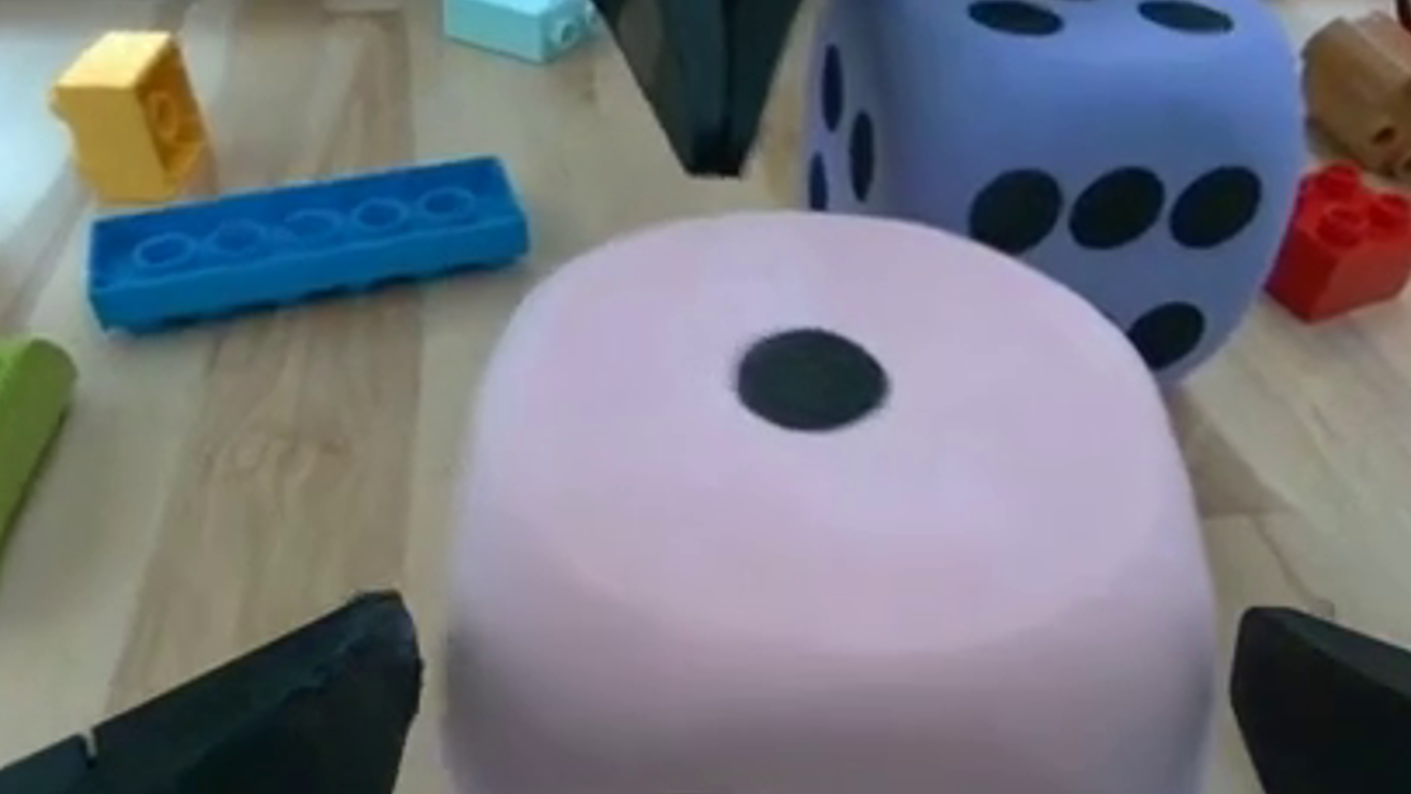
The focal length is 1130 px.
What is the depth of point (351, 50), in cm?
36.1
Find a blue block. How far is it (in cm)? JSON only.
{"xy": [244, 254], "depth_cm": 25.5}
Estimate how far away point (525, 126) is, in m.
0.326
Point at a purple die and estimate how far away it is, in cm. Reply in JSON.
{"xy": [1052, 88], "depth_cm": 17.3}
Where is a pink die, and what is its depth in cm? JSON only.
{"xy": [830, 663], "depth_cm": 9.8}
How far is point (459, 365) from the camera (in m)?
0.248
